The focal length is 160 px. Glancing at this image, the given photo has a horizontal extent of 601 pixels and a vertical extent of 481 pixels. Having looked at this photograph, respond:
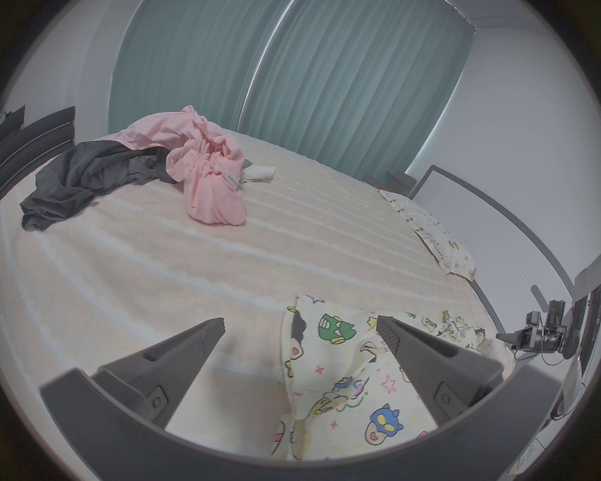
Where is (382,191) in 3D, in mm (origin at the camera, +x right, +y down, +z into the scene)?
(580, -344, 1038)

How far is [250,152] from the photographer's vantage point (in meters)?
0.66

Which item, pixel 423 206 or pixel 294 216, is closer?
pixel 294 216

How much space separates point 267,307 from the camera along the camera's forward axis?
186 millimetres

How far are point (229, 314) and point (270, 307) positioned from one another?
0.161 ft

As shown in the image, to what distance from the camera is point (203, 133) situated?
0.26 metres

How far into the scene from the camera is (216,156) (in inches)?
10.91

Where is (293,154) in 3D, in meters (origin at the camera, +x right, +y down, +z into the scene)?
(-0.037, -0.555, 0.977)

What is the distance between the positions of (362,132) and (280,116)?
71.7 cm

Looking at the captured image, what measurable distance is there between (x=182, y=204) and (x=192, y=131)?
0.471ft

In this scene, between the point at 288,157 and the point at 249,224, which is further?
the point at 288,157

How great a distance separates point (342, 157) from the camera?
4.511ft

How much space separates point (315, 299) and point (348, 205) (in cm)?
46.6

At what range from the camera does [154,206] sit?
22.3 cm

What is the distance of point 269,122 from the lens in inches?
45.65

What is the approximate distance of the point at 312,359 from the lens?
132 millimetres

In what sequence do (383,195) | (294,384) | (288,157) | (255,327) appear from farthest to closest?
(383,195) > (288,157) > (255,327) > (294,384)

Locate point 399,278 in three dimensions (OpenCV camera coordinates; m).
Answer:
(0.246, 0.093, 0.353)

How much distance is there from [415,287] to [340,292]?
0.847 ft

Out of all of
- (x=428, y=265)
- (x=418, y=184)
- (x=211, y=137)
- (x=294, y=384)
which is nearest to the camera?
(x=294, y=384)

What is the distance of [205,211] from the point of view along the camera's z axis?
0.23 meters

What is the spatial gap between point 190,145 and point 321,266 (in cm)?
33.0

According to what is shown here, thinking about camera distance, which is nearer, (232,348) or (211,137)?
(232,348)
